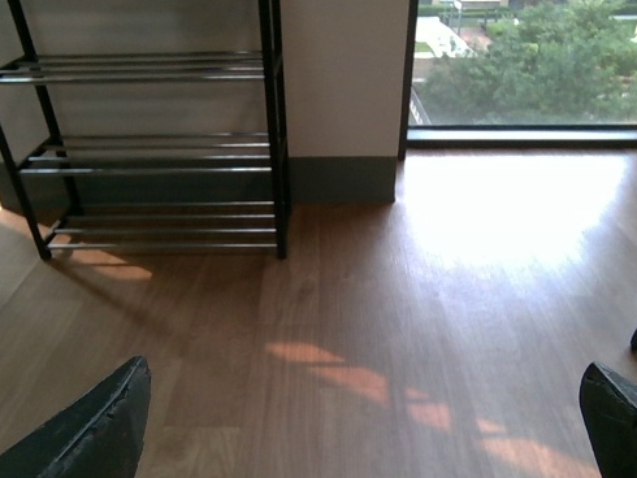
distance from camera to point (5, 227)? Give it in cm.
114.8cm
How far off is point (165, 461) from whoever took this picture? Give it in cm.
64.5cm
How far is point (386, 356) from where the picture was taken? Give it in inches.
31.4in
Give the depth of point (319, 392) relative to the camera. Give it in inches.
29.1in
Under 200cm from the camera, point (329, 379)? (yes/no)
Yes
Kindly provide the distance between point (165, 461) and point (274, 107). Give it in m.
0.599m
